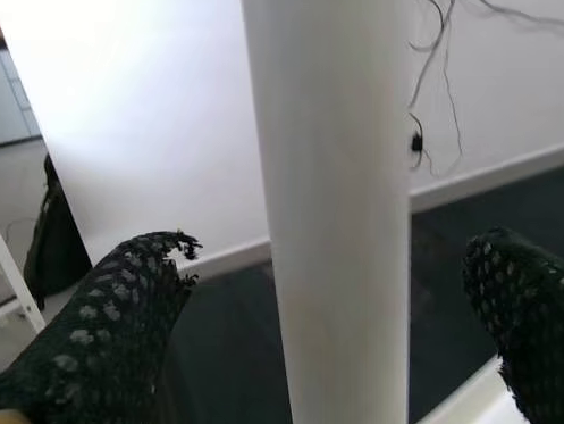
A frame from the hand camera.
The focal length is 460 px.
<question>Pixel (501, 342) vs pixel (432, 420), which is nearer the lens? Use a full sentence.</question>
<answer>When pixel (501, 342) and pixel (432, 420) are compared by distance to the camera, the closer is pixel (501, 342).</answer>
<question>How do pixel (135, 298) and pixel (354, 339) compare, which is closer to the camera? Use a full sentence.</question>
<answer>Comparing pixel (135, 298) and pixel (354, 339), the smaller distance from the camera belongs to pixel (135, 298).</answer>
<question>how far away is pixel (546, 258) from the camera in this shot
Give it in millimeters. Use a full sentence.</question>
<answer>The depth of pixel (546, 258) is 81 mm.</answer>
